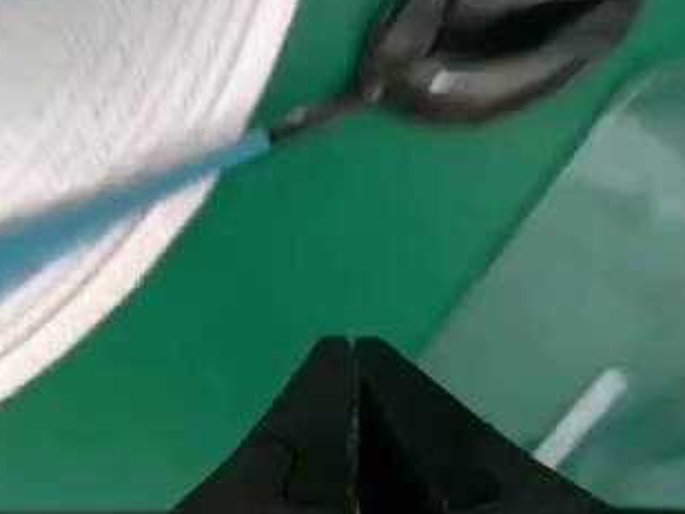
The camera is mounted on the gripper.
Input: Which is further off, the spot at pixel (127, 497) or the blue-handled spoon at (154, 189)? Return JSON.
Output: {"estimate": "spot at pixel (127, 497)"}
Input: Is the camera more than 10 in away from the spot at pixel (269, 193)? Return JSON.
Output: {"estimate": false}
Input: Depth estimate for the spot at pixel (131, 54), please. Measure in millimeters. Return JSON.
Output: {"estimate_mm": 160}
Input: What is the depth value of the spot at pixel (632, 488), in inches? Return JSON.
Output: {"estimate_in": 10}
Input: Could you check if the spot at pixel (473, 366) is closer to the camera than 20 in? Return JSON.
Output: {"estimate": true}
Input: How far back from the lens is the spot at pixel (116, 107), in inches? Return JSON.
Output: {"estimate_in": 6}
